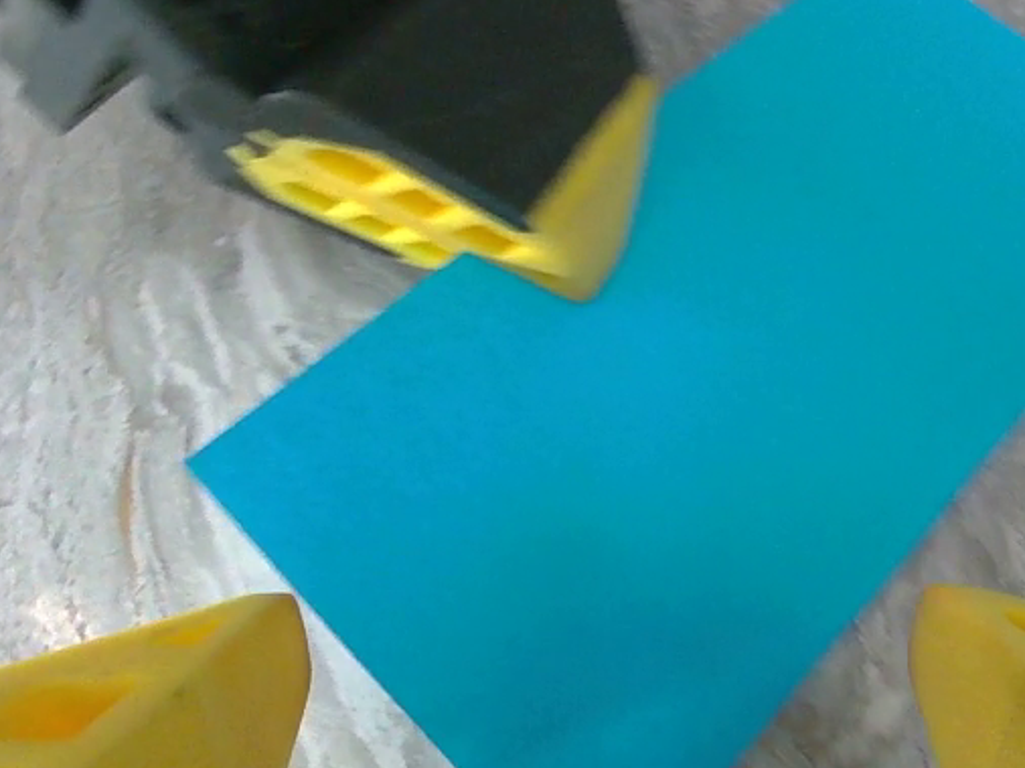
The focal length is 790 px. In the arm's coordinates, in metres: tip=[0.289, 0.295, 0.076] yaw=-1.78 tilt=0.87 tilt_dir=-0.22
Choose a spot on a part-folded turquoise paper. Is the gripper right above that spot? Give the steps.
Part-folded turquoise paper: pixel (588, 525)
Spot straight below the gripper: (609, 645)
Error right in the picture ≈ -0.003 m
Error up in the picture ≈ 0.019 m
Picture right, in the arm's axes = (cos(yaw), sin(yaw)) = (cos(-1.78), sin(-1.78)) = (-0.208, -0.978)
Picture up, in the arm's axes = (-sin(yaw), cos(yaw)) = (0.978, -0.208)
Move = error right × picture right + error up × picture up = -0.003 × (-0.208, -0.978) + 0.019 × (0.978, -0.208) = (0.019, -0.001) m
New position = tip + move = (0.289, 0.295) + (0.019, -0.001) = (0.308, 0.294) m
Length of the move = √(0.019² + (-0.001)²) = 0.019 m
Lined up (within 0.02 m)? 0.019 < 0.02, so yes
